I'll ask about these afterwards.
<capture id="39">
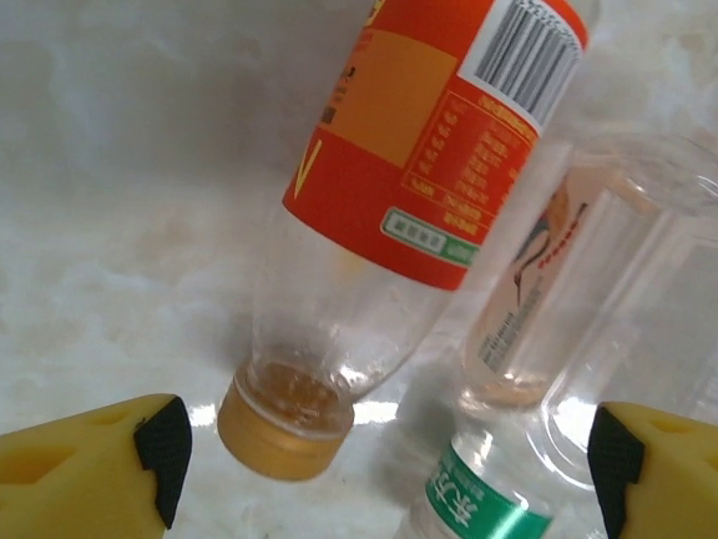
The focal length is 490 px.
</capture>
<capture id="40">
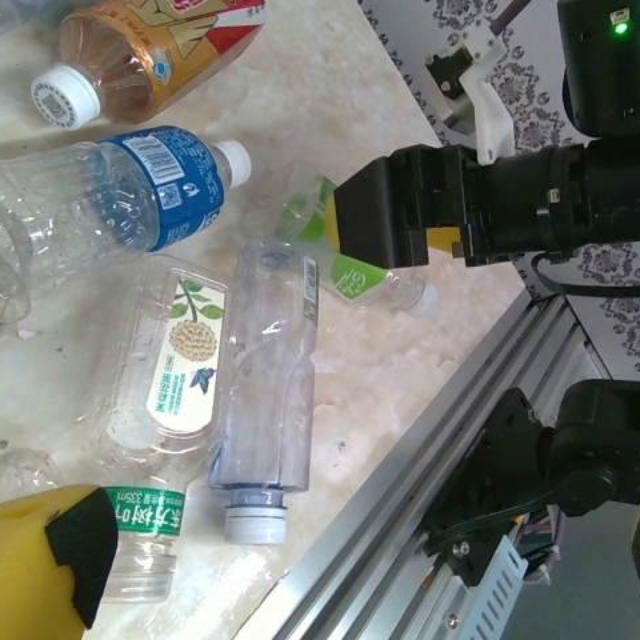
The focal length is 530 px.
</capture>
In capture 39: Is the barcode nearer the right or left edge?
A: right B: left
A: right
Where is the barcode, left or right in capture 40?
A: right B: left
B: left
